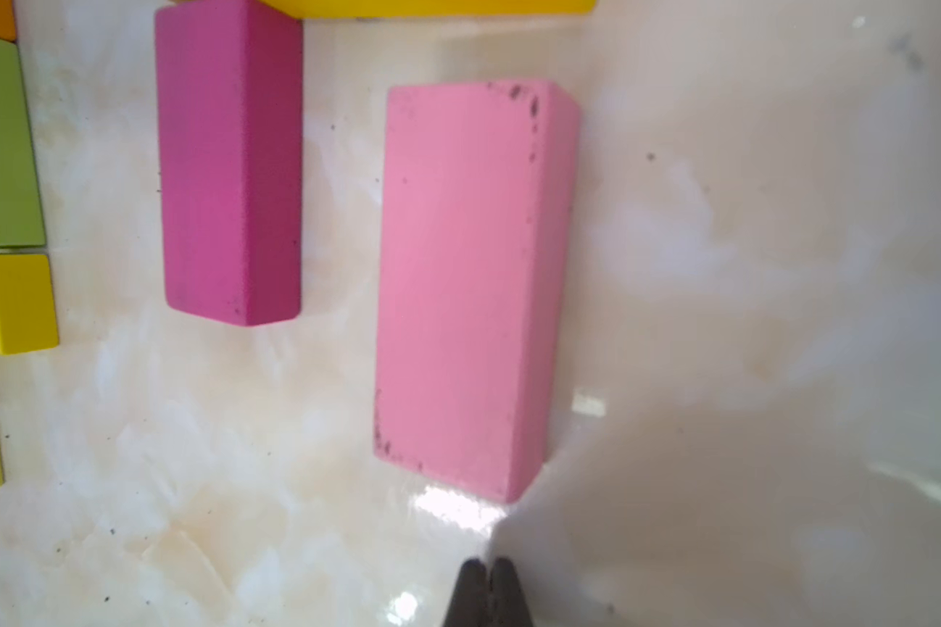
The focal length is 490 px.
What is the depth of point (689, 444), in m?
0.080
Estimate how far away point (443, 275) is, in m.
0.077
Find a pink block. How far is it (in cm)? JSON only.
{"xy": [228, 46], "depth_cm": 9.5}
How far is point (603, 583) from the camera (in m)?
0.090
